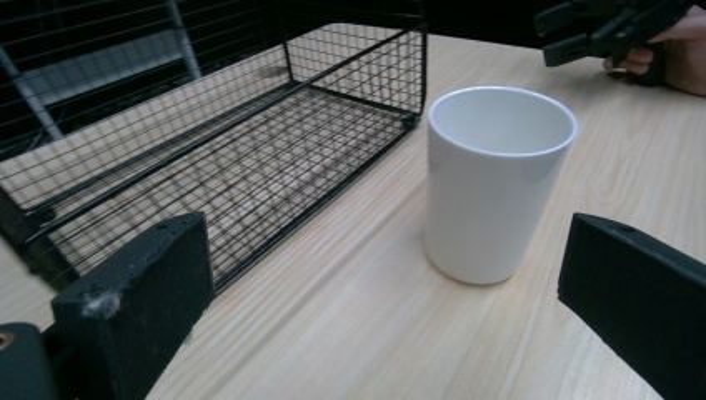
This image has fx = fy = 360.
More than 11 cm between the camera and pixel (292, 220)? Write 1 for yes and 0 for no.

1

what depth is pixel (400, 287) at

around 23.0 cm

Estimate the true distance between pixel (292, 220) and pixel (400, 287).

around 9.5 cm

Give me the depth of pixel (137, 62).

around 185.2 cm

